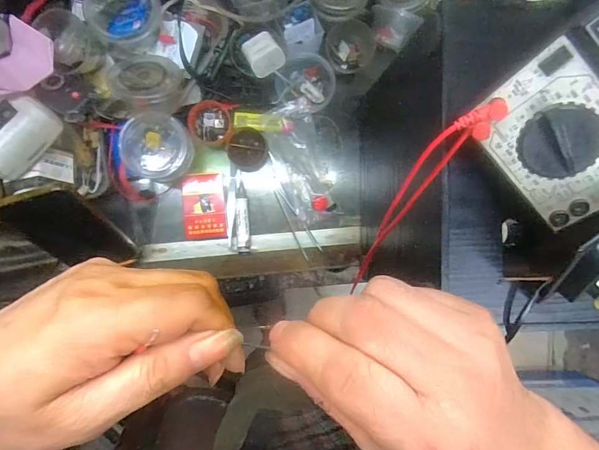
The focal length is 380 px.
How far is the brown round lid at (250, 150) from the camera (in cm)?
51.5
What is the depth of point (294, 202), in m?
0.52
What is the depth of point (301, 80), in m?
0.49
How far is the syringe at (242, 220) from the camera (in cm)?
52.0
